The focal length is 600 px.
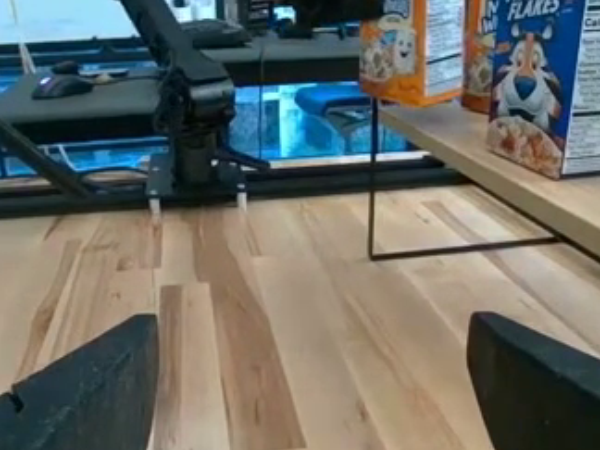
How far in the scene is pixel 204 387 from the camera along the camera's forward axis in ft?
1.304

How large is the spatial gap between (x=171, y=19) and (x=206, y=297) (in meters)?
0.386

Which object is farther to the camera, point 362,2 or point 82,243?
point 82,243

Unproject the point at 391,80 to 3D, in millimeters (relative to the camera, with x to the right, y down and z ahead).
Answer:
(67, -107, 451)

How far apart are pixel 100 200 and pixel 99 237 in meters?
0.096

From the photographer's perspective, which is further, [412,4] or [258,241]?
[258,241]

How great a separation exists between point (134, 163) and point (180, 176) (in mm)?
170

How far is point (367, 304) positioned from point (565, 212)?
244 millimetres

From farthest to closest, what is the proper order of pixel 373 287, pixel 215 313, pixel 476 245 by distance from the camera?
pixel 476 245, pixel 373 287, pixel 215 313

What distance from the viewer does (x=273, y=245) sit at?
0.625 metres

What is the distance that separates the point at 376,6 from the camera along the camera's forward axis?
45.0cm

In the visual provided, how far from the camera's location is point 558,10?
30.9 cm

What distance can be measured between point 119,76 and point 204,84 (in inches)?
30.15

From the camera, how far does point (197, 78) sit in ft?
2.266

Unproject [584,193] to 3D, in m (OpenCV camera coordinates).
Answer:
(0.140, -0.015, 0.305)

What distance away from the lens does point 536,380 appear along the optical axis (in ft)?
0.278

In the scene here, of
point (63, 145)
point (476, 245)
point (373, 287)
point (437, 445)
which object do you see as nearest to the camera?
point (437, 445)

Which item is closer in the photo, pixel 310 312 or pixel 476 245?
pixel 310 312

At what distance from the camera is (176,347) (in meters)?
0.444

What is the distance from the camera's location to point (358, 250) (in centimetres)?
61.3

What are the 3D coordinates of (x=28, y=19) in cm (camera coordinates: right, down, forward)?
(-134.7, -102.0, 289.7)

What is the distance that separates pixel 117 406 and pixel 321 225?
1.976 feet

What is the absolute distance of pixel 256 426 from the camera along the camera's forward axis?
0.360m
